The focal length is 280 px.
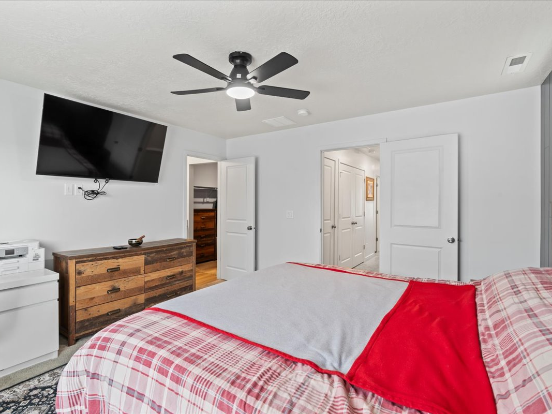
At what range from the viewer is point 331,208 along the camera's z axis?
4745 mm

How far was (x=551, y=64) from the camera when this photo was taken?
2226 millimetres

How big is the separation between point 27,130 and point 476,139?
4.46 meters

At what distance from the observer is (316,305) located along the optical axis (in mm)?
1544

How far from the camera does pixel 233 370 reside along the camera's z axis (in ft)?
3.15

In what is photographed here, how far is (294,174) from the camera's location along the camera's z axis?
4197 mm

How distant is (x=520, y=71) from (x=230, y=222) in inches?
155

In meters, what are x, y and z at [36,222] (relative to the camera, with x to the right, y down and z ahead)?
(-2.34, 0.15, 2.81)

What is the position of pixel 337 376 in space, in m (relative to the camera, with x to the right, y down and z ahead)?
(0.20, 0.55, 0.92)

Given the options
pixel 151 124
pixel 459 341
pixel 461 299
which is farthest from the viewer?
pixel 151 124

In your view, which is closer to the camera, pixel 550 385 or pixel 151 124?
pixel 550 385

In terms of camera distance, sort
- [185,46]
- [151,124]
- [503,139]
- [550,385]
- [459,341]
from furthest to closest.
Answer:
[151,124] > [503,139] > [185,46] > [459,341] > [550,385]

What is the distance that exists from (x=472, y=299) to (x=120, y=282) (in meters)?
3.07

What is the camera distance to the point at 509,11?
1615 mm

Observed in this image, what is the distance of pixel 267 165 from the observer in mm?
4458

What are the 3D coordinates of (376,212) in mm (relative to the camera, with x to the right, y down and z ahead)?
(2536, 135, 7131)

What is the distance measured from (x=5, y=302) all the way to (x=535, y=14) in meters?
4.03

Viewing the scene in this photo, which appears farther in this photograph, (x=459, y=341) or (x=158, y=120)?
(x=158, y=120)

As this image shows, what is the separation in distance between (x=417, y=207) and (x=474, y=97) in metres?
1.26

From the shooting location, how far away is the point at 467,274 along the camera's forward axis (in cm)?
298

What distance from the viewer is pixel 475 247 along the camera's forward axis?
9.60ft

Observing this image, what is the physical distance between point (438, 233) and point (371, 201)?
12.2 ft

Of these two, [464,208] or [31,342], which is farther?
[464,208]
